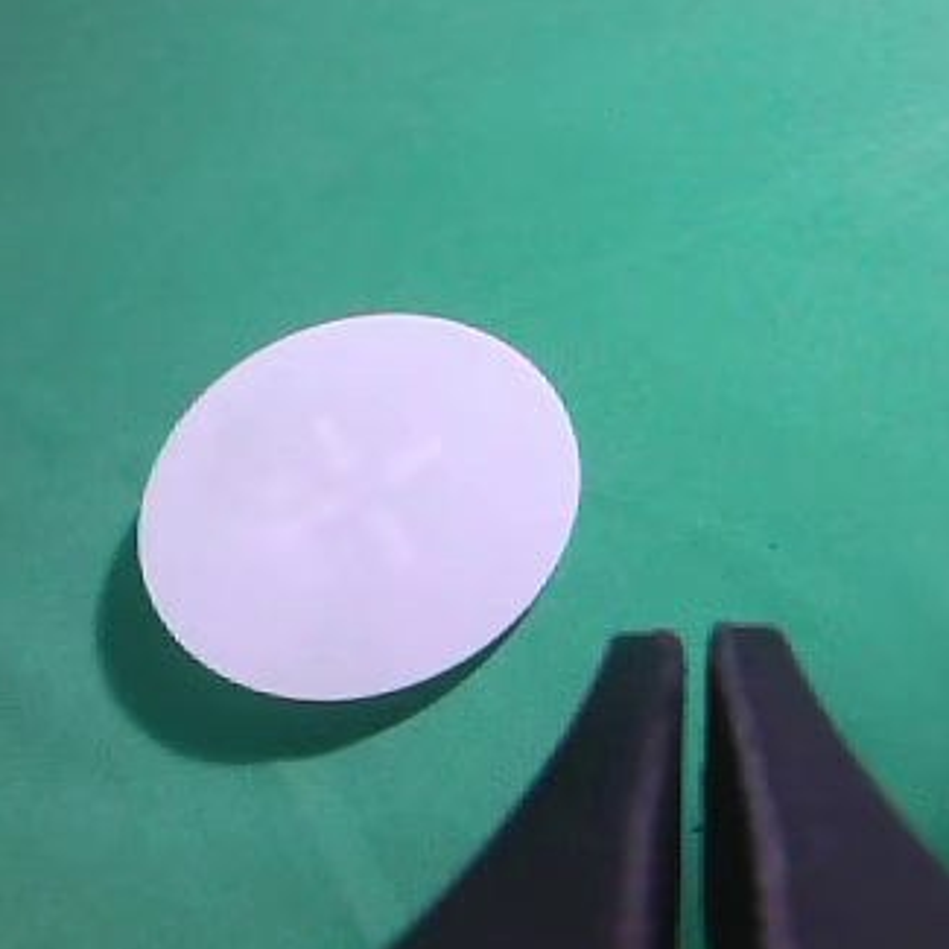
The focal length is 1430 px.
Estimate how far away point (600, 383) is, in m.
0.401
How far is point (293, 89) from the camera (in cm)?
49.7
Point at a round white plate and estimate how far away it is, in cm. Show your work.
Position in the image: (360, 506)
Edges: (144, 579), (573, 436)
Size in the image = √((573 - 144)² + (579 - 436)²) = 452 px
True size ≈ 11.8 cm
Distance = focal length × true size / size in the image = 1430 × 11.8 / 452 = 37.3 cm
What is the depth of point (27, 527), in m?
0.410
